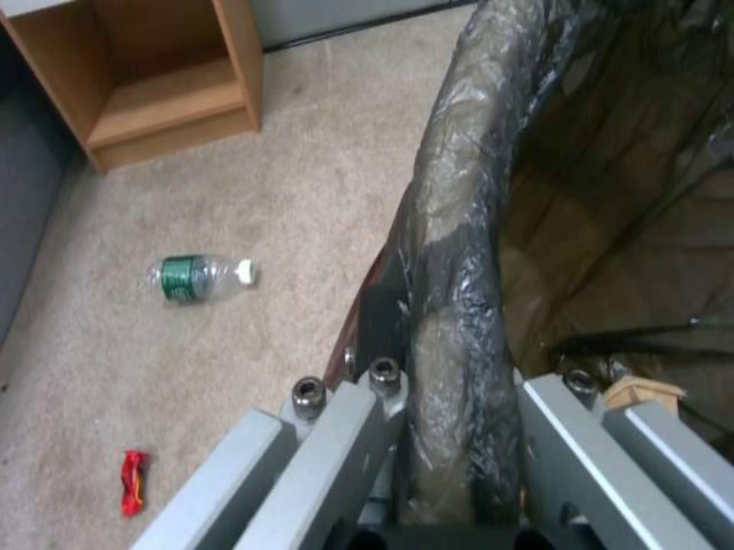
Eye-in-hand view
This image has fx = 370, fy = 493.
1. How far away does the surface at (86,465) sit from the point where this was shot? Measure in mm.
About 518mm
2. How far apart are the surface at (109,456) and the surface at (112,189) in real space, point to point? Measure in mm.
About 510mm
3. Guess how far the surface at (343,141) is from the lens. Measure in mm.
About 805mm
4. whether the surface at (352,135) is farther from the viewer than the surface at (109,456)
Yes
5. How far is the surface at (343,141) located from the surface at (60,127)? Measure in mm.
About 670mm
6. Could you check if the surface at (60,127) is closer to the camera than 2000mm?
Yes
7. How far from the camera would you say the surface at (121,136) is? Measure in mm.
About 834mm
